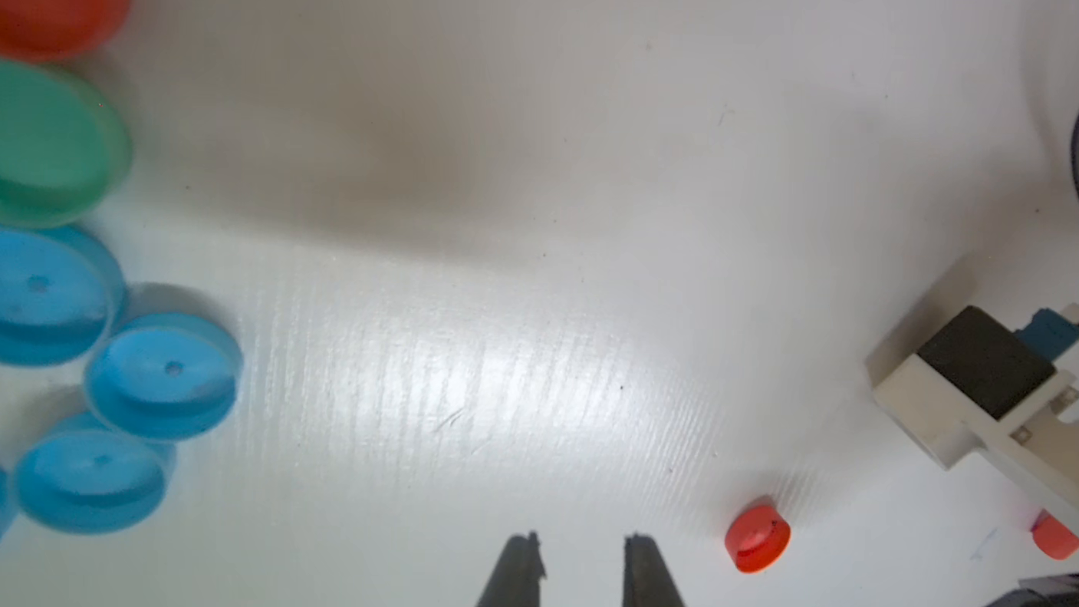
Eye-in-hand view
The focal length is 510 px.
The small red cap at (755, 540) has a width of 0.025 m.
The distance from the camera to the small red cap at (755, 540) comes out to 0.203 m.
